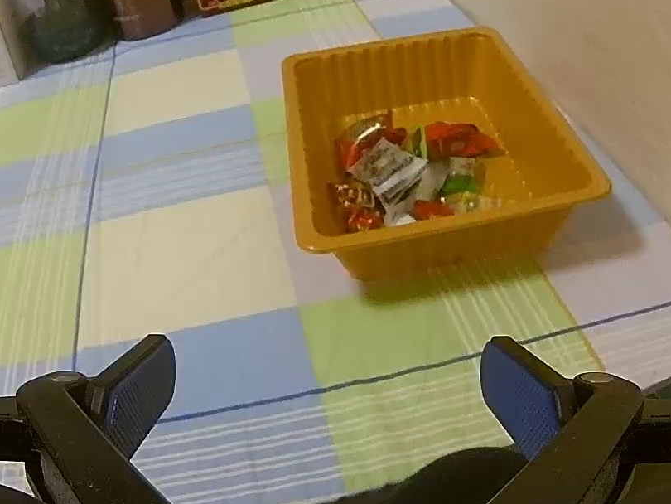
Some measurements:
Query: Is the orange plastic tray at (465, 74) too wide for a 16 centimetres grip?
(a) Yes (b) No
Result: (a)
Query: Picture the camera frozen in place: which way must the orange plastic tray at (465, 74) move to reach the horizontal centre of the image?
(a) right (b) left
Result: (b)
